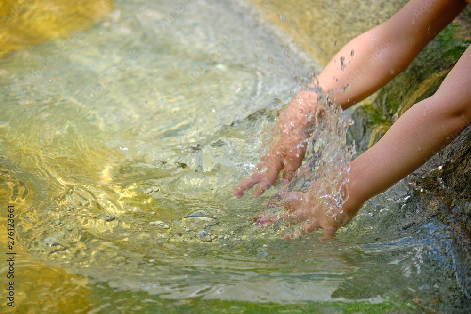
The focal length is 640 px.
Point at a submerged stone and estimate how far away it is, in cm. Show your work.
Pixel: (200, 220)
Edges: (183, 222), (218, 217)
Size in pixels = sqrt((218 - 183)^2 + (222 - 217)^2) = 35 px
Actual size: about 3.7 cm
Distance from the camera = focal length * actual size / size in pixels = 640 * 3.7 / 35 = 67.7 cm
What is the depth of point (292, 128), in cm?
72.8
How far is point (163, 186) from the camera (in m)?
0.72
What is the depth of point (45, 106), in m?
0.88
